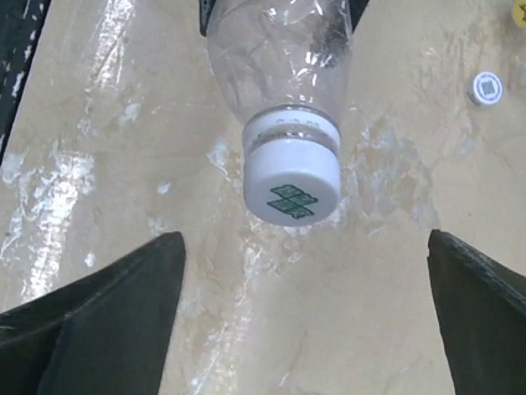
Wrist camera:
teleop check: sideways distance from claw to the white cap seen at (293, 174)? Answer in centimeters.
From here, 0.3 centimeters left.
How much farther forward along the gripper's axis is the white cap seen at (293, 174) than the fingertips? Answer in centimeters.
Roughly 1.0 centimeters.
